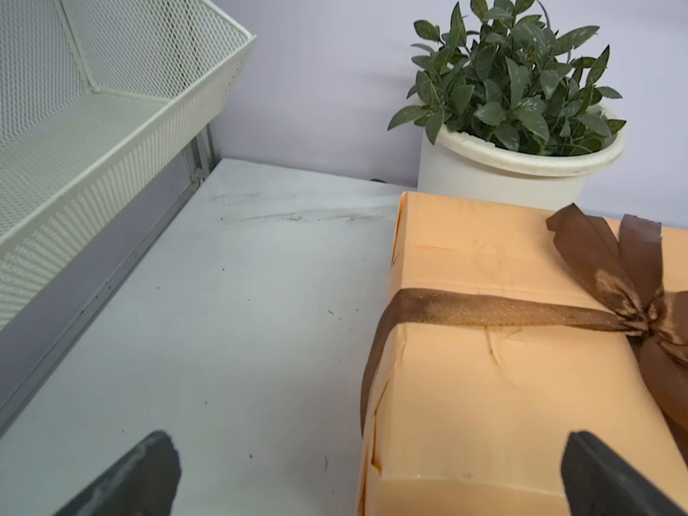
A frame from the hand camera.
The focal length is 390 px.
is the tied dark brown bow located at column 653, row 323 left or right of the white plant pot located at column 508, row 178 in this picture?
right

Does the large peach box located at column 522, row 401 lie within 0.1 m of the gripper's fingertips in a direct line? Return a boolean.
true

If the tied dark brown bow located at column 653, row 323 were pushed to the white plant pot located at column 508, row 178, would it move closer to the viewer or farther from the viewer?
farther

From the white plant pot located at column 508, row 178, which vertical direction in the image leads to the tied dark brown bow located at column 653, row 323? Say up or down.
down

